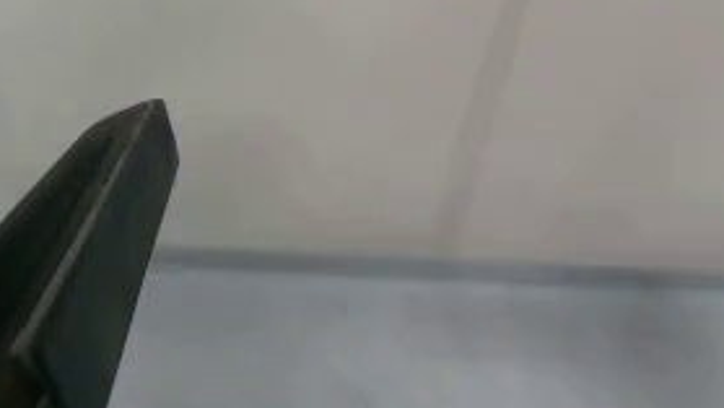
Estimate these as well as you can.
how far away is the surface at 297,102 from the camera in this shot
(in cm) 68.2 centimeters
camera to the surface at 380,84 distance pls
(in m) 0.670 meters
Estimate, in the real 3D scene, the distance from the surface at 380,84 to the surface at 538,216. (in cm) 24.0 centimeters
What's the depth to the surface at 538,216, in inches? 32.1 inches
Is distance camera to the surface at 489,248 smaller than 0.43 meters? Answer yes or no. No
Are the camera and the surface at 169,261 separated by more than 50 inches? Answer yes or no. No
